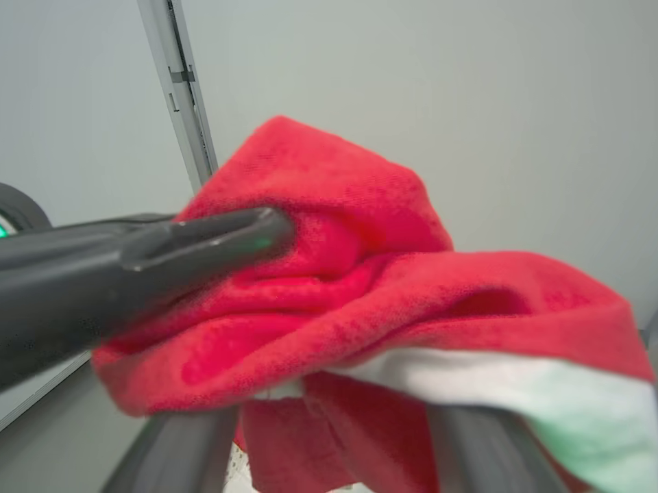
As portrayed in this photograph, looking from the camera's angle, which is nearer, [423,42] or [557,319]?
[557,319]

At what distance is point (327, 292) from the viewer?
78 millimetres

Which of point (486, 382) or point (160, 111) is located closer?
point (486, 382)

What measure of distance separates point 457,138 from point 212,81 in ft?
1.683

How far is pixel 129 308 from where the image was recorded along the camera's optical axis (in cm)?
6.5

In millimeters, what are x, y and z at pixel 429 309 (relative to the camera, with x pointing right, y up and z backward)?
(21, -13, -70)

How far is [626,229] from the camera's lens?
52.5cm

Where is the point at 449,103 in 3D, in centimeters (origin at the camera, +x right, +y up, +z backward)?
(19.2, 23.0, -53.9)

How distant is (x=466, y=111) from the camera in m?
0.536

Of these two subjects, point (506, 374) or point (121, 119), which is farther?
point (121, 119)

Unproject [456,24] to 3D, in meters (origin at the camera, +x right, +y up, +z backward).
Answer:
(0.183, 0.321, -0.480)

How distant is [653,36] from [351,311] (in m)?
0.585

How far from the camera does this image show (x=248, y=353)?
6.9 centimetres

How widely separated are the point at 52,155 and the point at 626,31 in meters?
0.812

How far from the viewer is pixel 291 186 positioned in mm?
81

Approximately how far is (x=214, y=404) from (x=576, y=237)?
0.662 meters

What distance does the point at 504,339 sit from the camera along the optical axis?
6.6 cm

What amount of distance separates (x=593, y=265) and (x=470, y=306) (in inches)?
25.74

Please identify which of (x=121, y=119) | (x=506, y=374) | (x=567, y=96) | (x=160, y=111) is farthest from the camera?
(x=160, y=111)

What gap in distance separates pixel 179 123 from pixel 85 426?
603 mm

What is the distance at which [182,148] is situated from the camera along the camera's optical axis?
708 mm

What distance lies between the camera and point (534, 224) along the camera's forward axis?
1.904ft

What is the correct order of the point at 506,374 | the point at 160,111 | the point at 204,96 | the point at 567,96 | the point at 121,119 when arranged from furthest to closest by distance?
the point at 204,96, the point at 160,111, the point at 121,119, the point at 567,96, the point at 506,374
